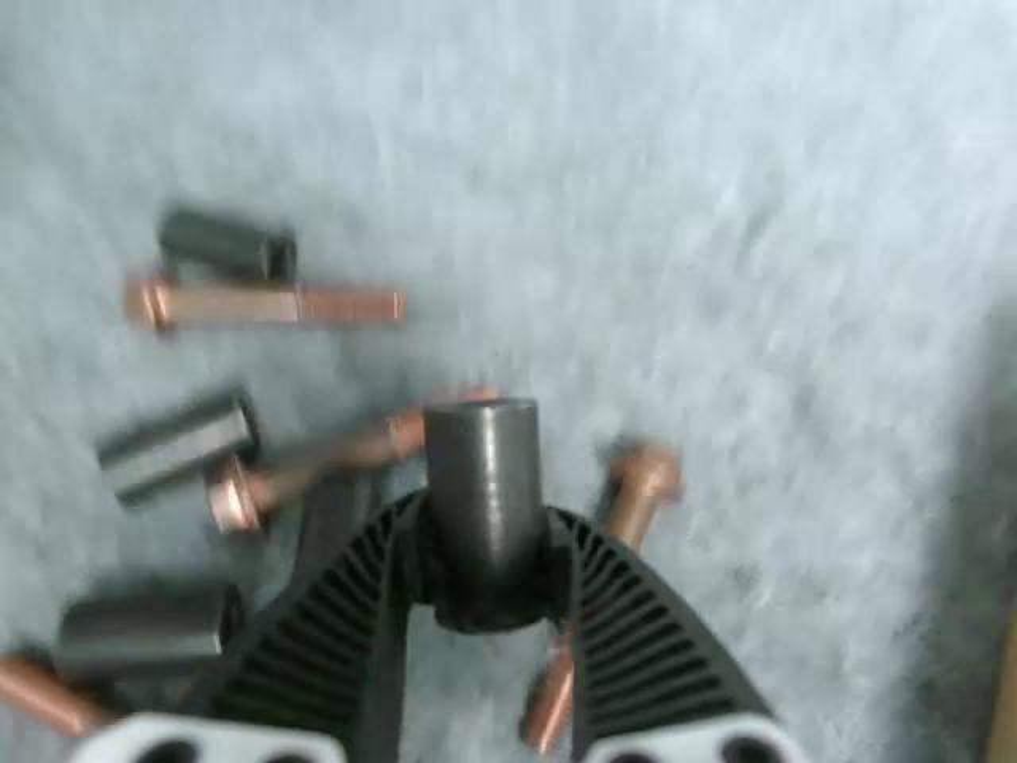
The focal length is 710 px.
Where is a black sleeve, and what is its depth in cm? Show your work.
Position in the image: (480, 468)
Endpoints: (476, 404), (492, 631)
Apparent span = √((492 − 476)² + (631 − 404)²) = 228 px
Actual span ≈ 3.7 cm
Depth = focal length × actual span / apparent span = 710 × 3.7 / 228 = 11.5 cm
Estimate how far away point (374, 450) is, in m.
0.177
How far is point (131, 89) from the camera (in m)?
0.233
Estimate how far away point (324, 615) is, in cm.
9.2
